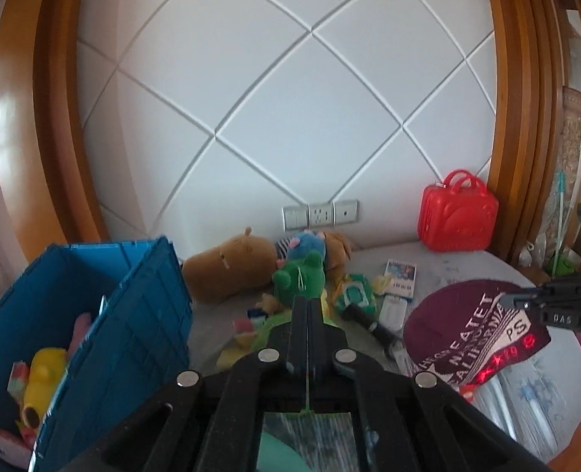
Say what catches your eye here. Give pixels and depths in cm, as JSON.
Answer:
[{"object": "blue crate", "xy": [145, 311], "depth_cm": 34.3}]

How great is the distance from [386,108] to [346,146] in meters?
0.19

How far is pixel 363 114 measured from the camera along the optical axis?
0.73 meters

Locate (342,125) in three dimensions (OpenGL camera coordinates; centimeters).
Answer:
(15.9, 34.3, -74.4)

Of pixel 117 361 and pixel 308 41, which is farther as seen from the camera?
pixel 308 41

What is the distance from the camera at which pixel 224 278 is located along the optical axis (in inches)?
26.90

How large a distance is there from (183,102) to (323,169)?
0.49 m

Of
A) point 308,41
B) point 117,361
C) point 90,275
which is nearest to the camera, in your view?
point 117,361

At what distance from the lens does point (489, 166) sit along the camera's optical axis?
2.822ft

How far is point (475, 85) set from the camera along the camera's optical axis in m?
0.69

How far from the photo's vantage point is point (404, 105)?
0.73 m

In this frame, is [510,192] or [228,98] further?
[510,192]

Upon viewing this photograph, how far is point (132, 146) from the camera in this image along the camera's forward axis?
67.5cm

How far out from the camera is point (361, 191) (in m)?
0.86

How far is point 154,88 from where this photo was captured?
606 mm

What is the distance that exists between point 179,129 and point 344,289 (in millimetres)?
676

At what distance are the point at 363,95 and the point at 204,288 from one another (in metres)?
0.74

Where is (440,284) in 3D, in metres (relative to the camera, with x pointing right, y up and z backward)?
(0.466, -0.153, -0.706)
